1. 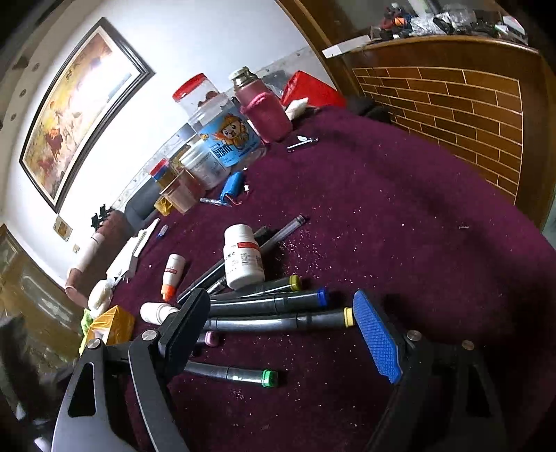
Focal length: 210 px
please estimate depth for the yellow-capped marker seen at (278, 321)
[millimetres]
140 millimetres
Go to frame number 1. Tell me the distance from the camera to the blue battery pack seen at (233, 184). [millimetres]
363 millimetres
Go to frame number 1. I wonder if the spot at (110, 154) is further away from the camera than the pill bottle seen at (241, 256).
Yes
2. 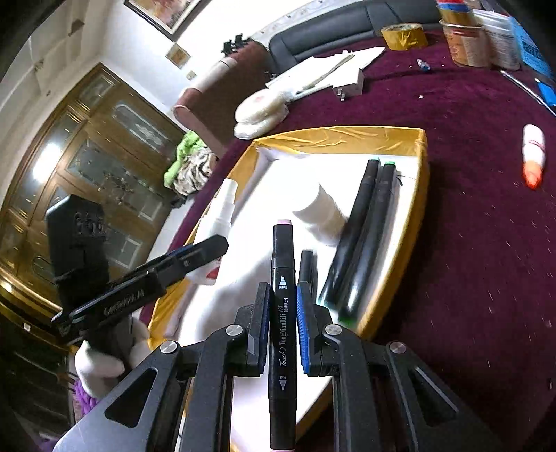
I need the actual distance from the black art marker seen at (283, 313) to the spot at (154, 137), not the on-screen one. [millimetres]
3370 millimetres
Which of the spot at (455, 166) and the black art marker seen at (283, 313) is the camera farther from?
The spot at (455, 166)
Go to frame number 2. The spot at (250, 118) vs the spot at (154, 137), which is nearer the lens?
The spot at (250, 118)
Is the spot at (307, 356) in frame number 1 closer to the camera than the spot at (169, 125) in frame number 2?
Yes
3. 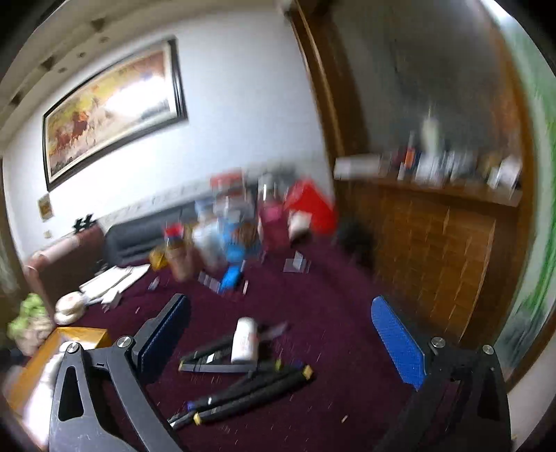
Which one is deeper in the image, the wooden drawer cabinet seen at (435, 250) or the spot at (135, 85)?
The spot at (135, 85)
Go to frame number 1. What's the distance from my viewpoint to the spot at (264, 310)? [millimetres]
152 millimetres
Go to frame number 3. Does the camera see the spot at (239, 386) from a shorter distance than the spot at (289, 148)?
Yes
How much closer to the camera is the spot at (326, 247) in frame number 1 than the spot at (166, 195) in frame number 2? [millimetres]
2613 millimetres
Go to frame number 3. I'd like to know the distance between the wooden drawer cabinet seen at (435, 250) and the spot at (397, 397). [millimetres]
757 millimetres
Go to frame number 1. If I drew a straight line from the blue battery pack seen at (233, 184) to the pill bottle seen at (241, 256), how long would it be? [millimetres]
219 millimetres
